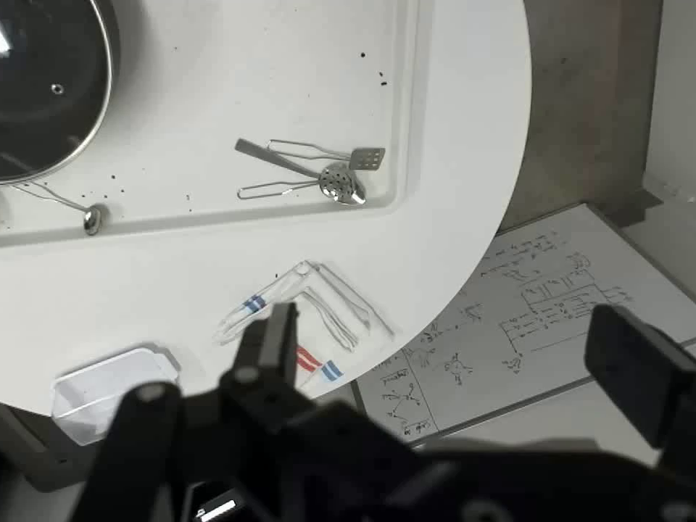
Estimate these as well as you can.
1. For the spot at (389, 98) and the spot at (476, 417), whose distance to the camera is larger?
spot at (476, 417)
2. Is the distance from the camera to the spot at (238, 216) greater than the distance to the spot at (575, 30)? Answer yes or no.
no
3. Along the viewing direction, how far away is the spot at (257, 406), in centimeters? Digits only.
10.7
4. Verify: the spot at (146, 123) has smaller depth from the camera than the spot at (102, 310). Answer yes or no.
yes
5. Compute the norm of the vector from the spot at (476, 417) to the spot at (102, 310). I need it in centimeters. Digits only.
84.7
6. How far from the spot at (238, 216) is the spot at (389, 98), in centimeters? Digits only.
24.0
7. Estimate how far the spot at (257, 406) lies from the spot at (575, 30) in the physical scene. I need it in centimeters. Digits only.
153.8
